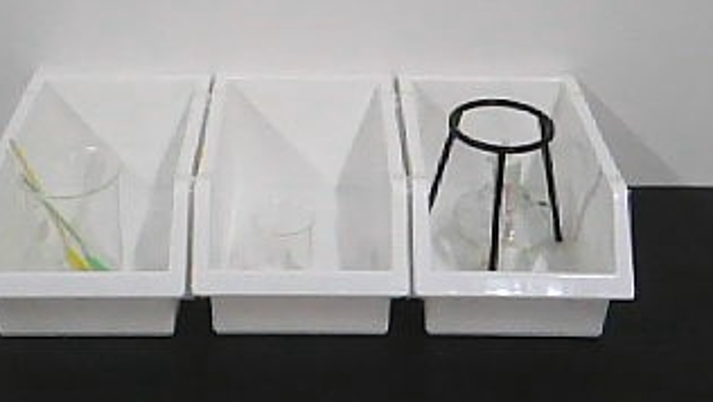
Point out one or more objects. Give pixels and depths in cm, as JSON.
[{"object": "clear glass flask", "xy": [520, 197], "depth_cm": 86.6}, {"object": "small clear glass beaker", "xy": [285, 226], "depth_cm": 92.9}]
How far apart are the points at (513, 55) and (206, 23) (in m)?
0.266
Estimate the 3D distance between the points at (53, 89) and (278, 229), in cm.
23.1
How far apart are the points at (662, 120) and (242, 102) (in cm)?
37.3
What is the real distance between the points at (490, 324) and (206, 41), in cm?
33.9
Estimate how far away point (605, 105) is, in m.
0.977
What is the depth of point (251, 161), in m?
0.990
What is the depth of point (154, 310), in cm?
80.5
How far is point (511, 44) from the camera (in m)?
0.955
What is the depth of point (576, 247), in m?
0.902
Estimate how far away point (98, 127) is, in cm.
97.3
